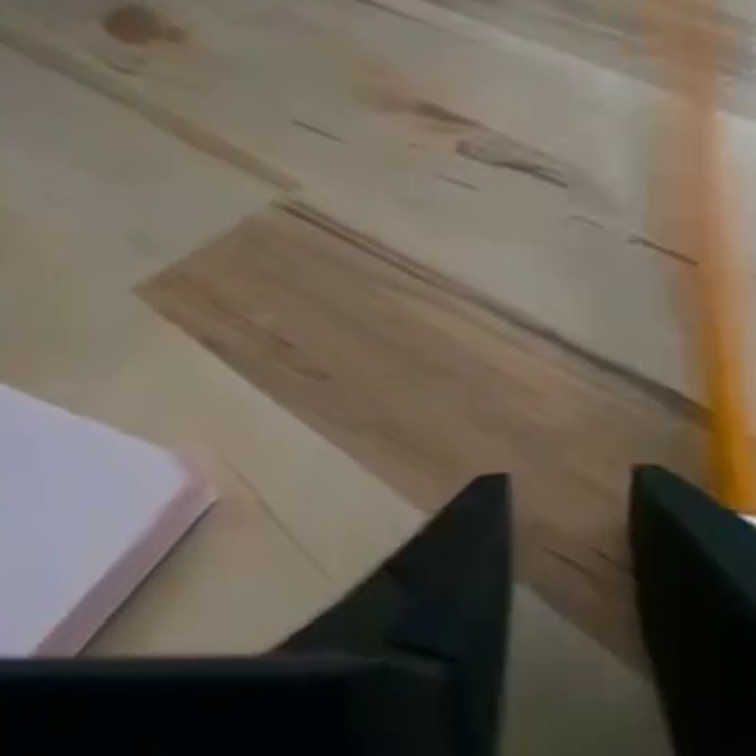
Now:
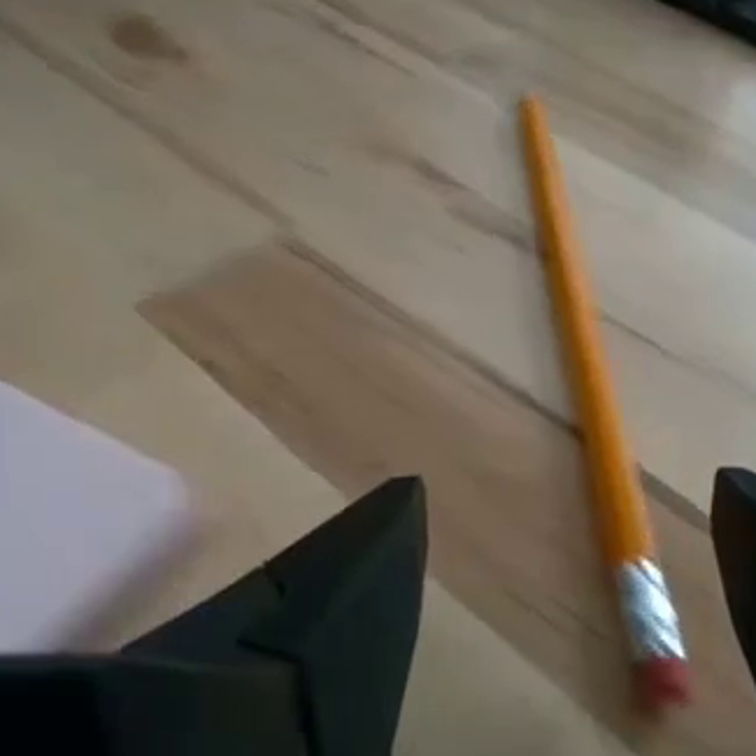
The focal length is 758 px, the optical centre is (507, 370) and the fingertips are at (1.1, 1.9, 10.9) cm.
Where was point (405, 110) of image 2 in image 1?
[406, 55]
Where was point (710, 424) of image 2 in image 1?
out of view
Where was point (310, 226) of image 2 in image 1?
[312, 186]
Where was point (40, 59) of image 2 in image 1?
[32, 59]
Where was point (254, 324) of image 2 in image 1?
[255, 293]
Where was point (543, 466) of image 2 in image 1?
[578, 409]
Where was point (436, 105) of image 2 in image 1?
[439, 45]
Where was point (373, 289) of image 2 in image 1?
[379, 241]
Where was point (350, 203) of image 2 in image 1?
[352, 156]
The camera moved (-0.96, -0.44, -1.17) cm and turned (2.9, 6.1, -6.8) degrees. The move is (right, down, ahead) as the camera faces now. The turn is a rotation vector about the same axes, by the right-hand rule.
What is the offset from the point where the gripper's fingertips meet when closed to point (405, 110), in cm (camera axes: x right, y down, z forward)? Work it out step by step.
Same point in image 1: (406, 55)
Lens distortion: small
Corrected for the turn = (406, 55) rotated by (-2.9, -6.1, 6.8) degrees = (361, 80)
Parallax in x = 361 − 405 = -44 px
Pixels from centre = 361 − 507 = -146 px
Depth = (focal length × move right − pixels from centre × move ahead) / parallax = (758 × (-0.96) − (-146) × (-1.17)) / (-44) = (-727.68 − 170.82) / (-44) = -898.5 / (-44) = 20.4 cm
Right of the camera = (x − centre x) × depth / focal length = (405 − 507) × 20.4 / 758 = -2.7 cm
Down from the camera = (y − centre y) × depth / focal length = (110 − 370) × 20.4 / 758 = -7.0 cm
Offset = (right, down, depth) − fingertips = (-2.7, -7.0, 20.4) − (1.1, 1.9, 10.9) = (-3.8, -8.9, 9.5) cm
Between the fingers? no
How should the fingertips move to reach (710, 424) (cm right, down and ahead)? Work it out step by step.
Same point in image 1: out of view, so can't triangulate
Depth by eye ≈ 14.6 cm
Right of the camera = (x − centre x) × depth / focal length = (710 − 507) × 14.6 / 758 = 3.9 cm
Down from the camera = (y − centre y) × depth / focal length = (424 − 370) × 14.6 / 758 = 1.0 cm
Offset = (right, down, depth) − fingertips = (3.9, 1.0, 14.6) − (1.1, 1.9, 10.9) = (2.8, -0.9, 3.7) cm
Between the fingers? no
